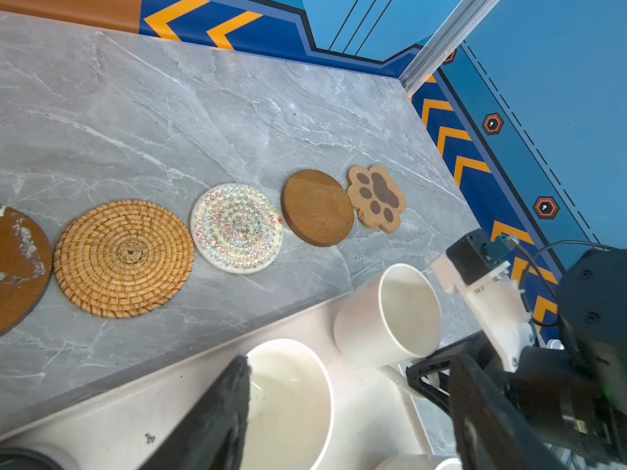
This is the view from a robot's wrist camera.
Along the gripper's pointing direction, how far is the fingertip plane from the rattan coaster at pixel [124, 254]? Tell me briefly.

It's 7.1 inches.

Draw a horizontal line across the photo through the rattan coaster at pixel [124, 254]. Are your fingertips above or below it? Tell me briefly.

In the photo, the fingertips are below the rattan coaster at pixel [124, 254].

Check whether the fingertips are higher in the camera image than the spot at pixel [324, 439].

Yes.

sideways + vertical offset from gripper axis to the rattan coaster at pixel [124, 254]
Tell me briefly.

It's 8.2 inches left and 3.7 inches down.

